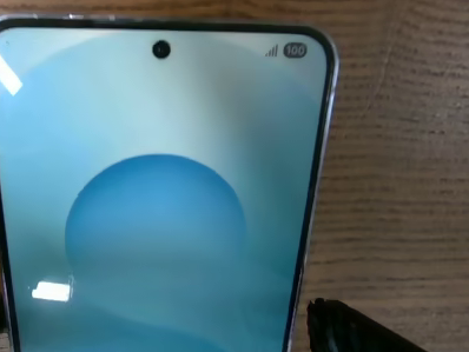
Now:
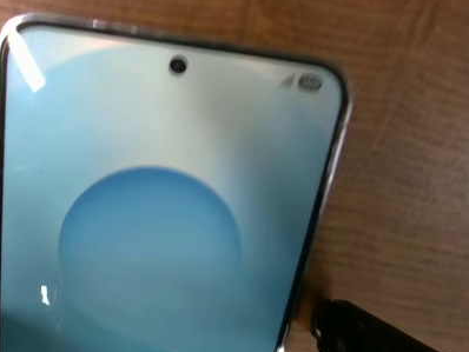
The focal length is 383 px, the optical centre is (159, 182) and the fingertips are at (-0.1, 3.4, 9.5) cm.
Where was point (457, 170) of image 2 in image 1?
[461, 98]
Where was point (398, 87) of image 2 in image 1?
[392, 26]
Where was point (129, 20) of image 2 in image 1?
[111, 7]
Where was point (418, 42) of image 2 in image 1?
out of view
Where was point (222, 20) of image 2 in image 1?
out of view
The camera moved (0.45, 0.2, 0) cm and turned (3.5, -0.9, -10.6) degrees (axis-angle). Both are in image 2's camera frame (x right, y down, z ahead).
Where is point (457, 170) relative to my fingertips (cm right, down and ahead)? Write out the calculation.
In image 1: (461, 98)
Lens distortion: small
Corrected for the turn = (461, 98) rotated by (-3.5, 0.9, 10.6) degrees = (477, 179)
Disparity in x = 477 - 457 = 20 px
Pixels from centre = 477 - 159 = 318 px
Depth = (focal length · move right - pixels from centre · move ahead) / disparity = (383 · 0.45 - 318 · 0) / 20 = (172.35 - 0) / 20 = 172.35 / 20 = 8.6 cm
Right of the camera = (x - centre x) · depth / focal length = (457 - 159) · 8.6 / 383 = 6.7 cm
Down from the camera = (y - centre y) · depth / focal length = (170 - 182) · 8.6 / 383 = -0.3 cm
Offset = (right, down, depth) - fingertips = (6.7, -0.3, 8.6) - (-0.1, 3.4, 9.5) = (6.8, -3.7, -0.9) cm
Would closing now pinch that exact spot? no
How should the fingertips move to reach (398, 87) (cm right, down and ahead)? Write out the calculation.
In image 1: (392, 26)
Lens distortion: small
Corrected for the turn = (392, 26) rotated by (-3.5, 0.9, 10.6) degrees = (418, 96)
Disparity in x = 418 - 398 = 20 px
Pixels from centre = 418 - 159 = 259 px
Depth = (focal length · move right - pixels from centre · move ahead) / disparity = (383 · 0.45 - 259 · 0) / 20 = (172.35 - 0) / 20 = 172.35 / 20 = 8.6 cm
Right of the camera = (x - centre x) · depth / focal length = (398 - 159) · 8.6 / 383 = 5.4 cm
Down from the camera = (y - centre y) · depth / focal length = (87 - 182) · 8.6 / 383 = -2.1 cm
Offset = (right, down, depth) - fingertips = (5.4, -2.1, 8.6) - (-0.1, 3.4, 9.5) = (5.5, -5.5, -0.9) cm
Would closing now pinch that exact spot? no
